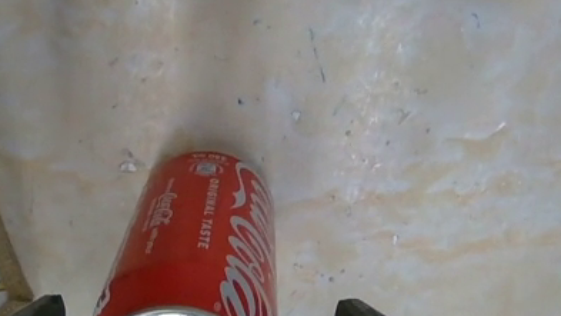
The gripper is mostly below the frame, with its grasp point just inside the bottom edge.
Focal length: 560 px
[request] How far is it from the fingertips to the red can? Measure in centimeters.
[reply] Distance is 2.6 centimetres.
